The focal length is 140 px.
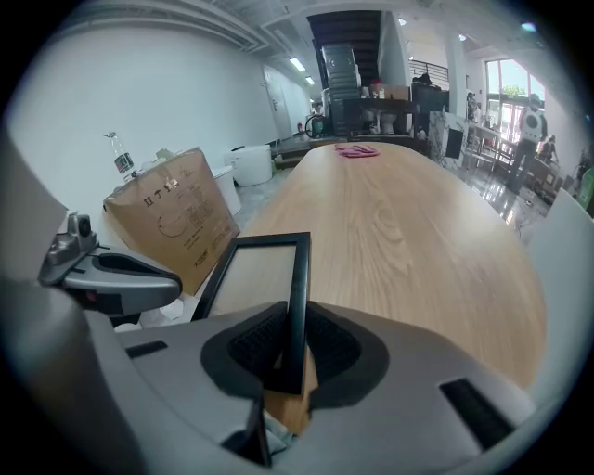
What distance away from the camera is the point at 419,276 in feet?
0.356

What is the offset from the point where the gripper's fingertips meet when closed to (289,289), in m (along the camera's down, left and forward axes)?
(-0.004, -0.001, 0.016)

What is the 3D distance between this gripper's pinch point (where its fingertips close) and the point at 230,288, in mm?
63

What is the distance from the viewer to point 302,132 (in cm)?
441.9

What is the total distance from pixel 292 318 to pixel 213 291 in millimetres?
85

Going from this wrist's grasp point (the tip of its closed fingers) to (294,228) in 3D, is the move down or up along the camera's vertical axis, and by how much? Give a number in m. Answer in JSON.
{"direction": "up", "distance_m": 0.063}

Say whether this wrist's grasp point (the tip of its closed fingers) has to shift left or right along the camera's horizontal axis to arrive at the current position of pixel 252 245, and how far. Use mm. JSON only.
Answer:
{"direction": "left", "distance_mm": 41}

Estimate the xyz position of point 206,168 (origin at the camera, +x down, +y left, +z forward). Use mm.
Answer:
(-387, 509, 679)

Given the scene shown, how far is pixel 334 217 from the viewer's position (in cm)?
20.1

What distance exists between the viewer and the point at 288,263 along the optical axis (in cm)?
13.8

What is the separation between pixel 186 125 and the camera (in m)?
1.057

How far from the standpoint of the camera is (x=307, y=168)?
1.346 ft

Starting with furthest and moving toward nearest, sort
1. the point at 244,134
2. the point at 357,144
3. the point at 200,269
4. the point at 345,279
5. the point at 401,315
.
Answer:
the point at 244,134
the point at 200,269
the point at 357,144
the point at 345,279
the point at 401,315

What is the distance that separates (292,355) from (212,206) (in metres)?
0.865

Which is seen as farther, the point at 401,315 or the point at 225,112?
the point at 225,112

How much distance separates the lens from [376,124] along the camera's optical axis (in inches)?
61.41

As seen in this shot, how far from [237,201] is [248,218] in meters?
0.263

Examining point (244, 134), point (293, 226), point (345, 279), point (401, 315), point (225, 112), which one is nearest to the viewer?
point (401, 315)

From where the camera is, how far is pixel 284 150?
7.427ft

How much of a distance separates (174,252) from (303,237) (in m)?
0.737

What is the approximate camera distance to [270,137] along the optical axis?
270.8cm

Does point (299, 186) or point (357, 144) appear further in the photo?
point (357, 144)

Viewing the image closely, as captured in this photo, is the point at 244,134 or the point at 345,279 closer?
the point at 345,279

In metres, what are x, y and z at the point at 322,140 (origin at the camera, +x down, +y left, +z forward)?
(-1.609, -0.456, 2.077)

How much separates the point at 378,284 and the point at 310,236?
0.091m

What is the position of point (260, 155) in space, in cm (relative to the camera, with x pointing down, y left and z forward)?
(-97.8, 42.6, 154.1)

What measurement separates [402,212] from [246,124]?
9.067ft
